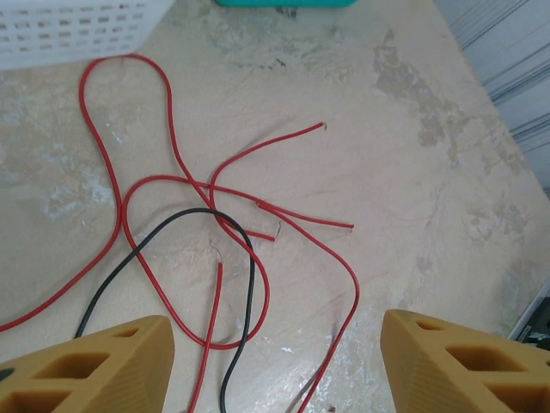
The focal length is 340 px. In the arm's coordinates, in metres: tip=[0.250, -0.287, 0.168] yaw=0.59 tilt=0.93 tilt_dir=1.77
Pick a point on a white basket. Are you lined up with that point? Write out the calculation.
White basket: at (43, 32)
Spot straight below the gripper: (168, 332)
Offset right in the picture ≈ -0.100 m
Offset up in the picture ≈ 0.157 m
Picture right, in the arm's axes = (cos(yaw), sin(yaw)) = (cos(0.59), sin(0.59)) = (0.831, 0.556)
Picture up, in the arm's axes = (-sin(yaw), cos(yaw)) = (-0.556, 0.831)
Move = offset right × picture right + offset up × picture up = -0.100 × (0.831, 0.556) + 0.157 × (-0.556, 0.831) = (-0.170, 0.075) m
New position = tip + move = (0.250, -0.287) + (-0.170, 0.075) = (0.080, -0.212) m
Distance to move = √((-0.170)² + 0.075²) = 0.186 m
Lined up (within 0.02 m)? 0.186 ≥ 0.02, so no
